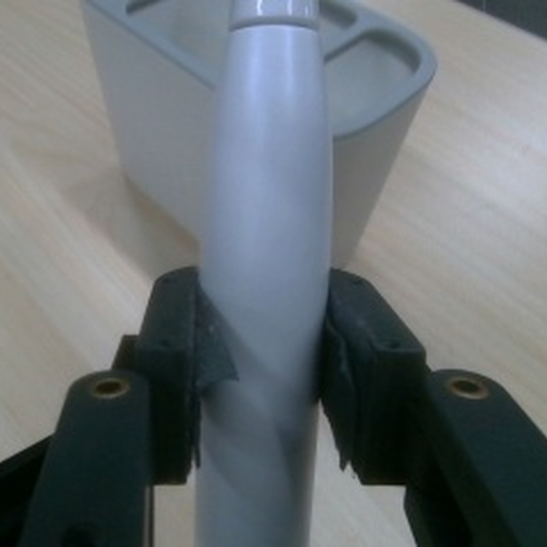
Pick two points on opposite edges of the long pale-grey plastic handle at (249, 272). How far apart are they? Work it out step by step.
Real size ≈ 2.3 cm
Endpoints: (199, 270), (326, 277)
Size in the image = sqrt((326 - 199)^2 + (277 - 270)^2) = 127 px
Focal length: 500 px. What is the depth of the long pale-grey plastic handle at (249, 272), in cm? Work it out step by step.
Depth = focal length * real size / size in the image = 500 * 2.3 / 127 = 9.1 cm
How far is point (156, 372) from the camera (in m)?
0.07
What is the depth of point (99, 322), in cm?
24.6
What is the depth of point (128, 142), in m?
0.26
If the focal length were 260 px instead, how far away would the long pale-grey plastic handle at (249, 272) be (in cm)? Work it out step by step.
Depth = focal length * real size / size in the image = 260 * 2.3 / 127 = 4.7 cm
